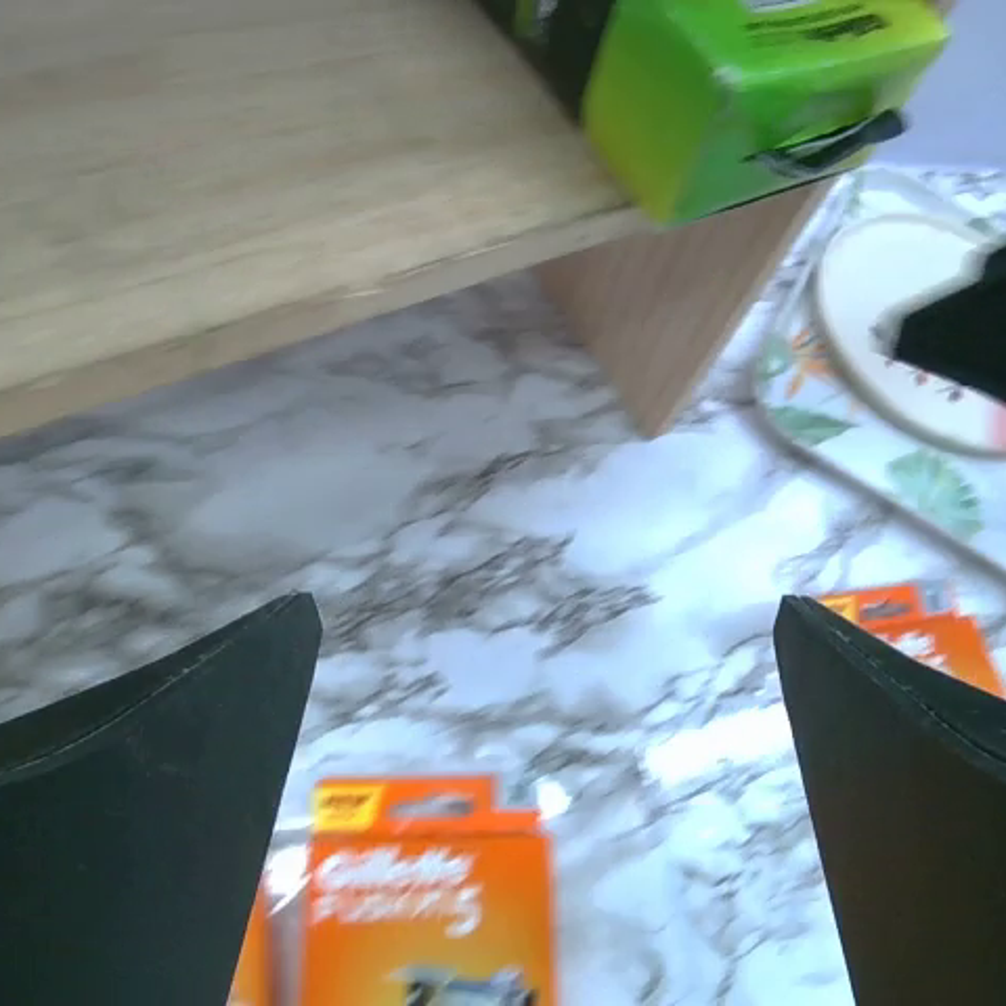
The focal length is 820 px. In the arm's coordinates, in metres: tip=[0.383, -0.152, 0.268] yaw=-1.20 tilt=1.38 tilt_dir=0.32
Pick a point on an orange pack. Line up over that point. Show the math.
Orange pack: pixel (432, 900)
Spot straight below the gripper: (426, 809)
Gap right in the image ≈ 0.006 m
Gap up in the image ≈ -0.035 m
Image right, in the arm's axes = (cos(yaw), sin(yaw)) = (cos(-1.20), sin(-1.20)) = (0.362, -0.932)
Image up, in the arm's axes = (-sin(yaw), cos(yaw)) = (0.932, 0.362)
Move = gap right * image right + gap up * image up = 0.006 * (0.362, -0.932) + (-0.035) * (0.932, 0.362) = (-0.030, -0.018) m
New position = tip + move = (0.383, -0.152) + (-0.030, -0.018) = (0.353, -0.170) m
Distance to move = sqrt((-0.030)^2 + (-0.018)^2) = 0.035 m
Lined up to begin with (within 0.02 m)? 0.035 >= 0.02, so no
